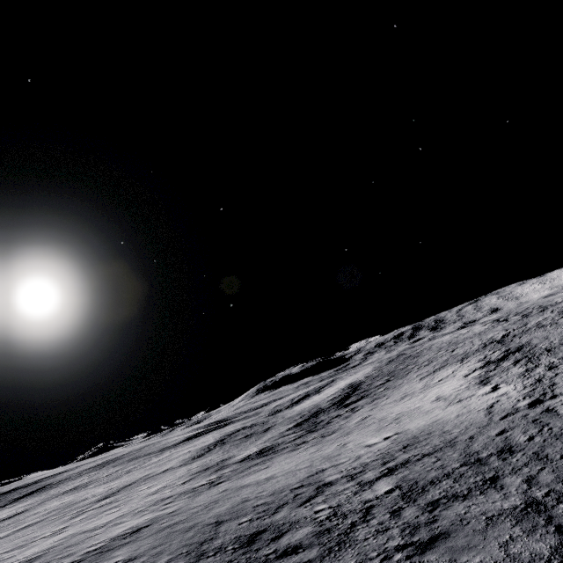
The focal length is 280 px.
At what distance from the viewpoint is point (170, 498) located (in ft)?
60.2

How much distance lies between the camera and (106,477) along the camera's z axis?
1657 inches

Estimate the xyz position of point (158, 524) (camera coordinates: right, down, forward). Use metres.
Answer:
(-6.16, 12.22, 14.14)

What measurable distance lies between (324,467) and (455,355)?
27976 mm

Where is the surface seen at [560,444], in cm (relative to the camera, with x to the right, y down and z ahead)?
(967, 565, 975)

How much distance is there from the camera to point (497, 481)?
8.97m

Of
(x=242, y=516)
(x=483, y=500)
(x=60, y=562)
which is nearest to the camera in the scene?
(x=483, y=500)

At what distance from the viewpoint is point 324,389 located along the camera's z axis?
56156mm

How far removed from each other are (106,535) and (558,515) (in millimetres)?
19527

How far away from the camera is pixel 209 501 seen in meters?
15.3

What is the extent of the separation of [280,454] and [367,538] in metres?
14.5

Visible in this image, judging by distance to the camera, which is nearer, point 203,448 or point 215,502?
point 215,502

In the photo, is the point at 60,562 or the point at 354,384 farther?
the point at 354,384

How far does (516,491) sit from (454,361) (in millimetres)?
28602

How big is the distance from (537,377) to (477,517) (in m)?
14.4

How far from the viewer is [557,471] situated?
8492mm

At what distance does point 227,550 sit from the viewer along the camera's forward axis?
9.83 meters

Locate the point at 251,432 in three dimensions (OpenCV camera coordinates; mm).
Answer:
(-3986, 19813, 36969)

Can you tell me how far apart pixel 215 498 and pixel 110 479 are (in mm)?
32984

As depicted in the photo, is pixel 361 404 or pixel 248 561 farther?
pixel 361 404

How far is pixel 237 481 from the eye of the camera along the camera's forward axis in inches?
688

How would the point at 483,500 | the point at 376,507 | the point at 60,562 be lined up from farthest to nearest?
the point at 60,562 > the point at 376,507 > the point at 483,500

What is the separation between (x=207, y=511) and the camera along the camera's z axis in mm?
13938
